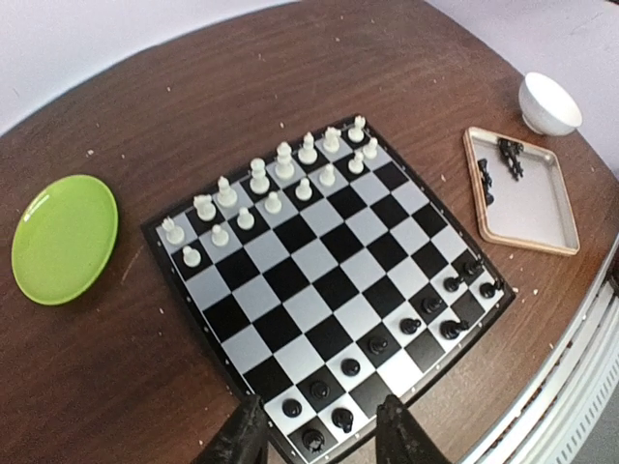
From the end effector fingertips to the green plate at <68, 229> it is 13.7 inches.
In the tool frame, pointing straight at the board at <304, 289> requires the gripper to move down.
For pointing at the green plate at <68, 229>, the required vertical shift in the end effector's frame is down.
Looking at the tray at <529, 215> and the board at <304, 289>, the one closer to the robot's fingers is the board.
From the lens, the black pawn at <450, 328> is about 10.8 inches away.
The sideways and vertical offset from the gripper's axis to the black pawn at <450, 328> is 4.6 inches to the right and 3.9 inches down.
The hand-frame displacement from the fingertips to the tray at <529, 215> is 10.8 inches to the right, 1.3 inches down and 11.4 inches forward.
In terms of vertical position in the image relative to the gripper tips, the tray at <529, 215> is further up.
